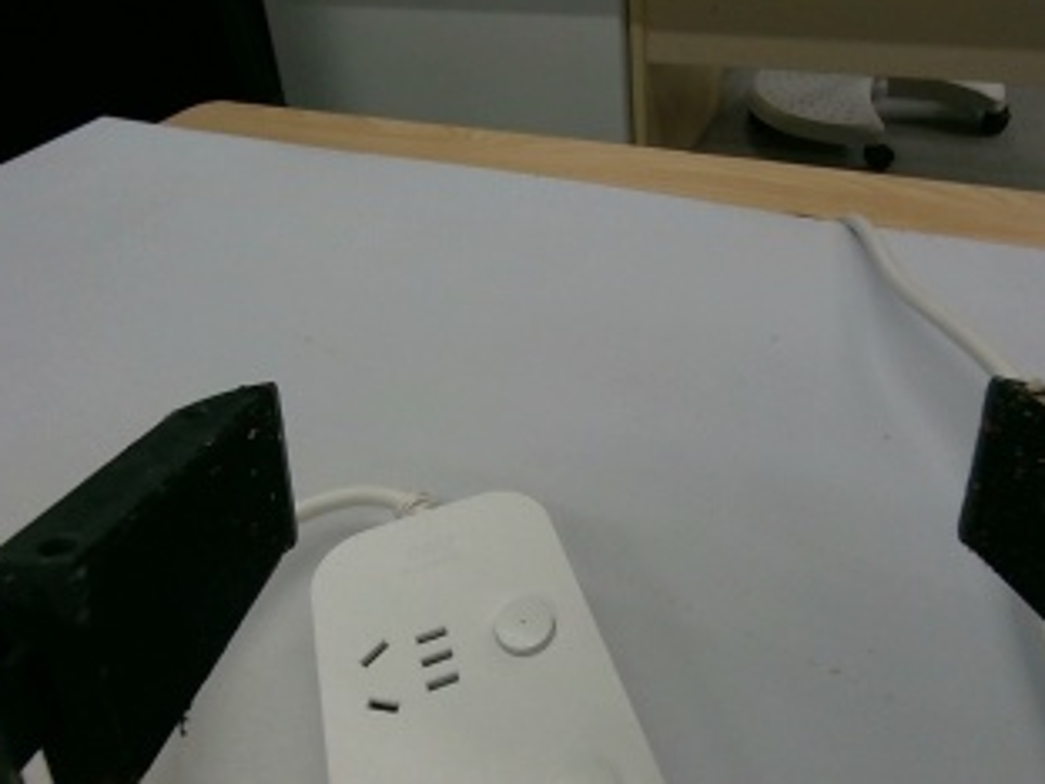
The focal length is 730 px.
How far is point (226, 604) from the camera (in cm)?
8.0
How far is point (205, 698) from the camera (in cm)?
20.3
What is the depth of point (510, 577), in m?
0.190
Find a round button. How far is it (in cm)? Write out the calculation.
Pixel: (527, 618)
Opposite edges: (494, 626), (554, 626)
Apparent size = 554 − 494 = 60 px
Physical size ≈ 1.5 cm
Depth = focal length × physical size / apparent size = 730 × 1.5 / 60 = 18.2 cm
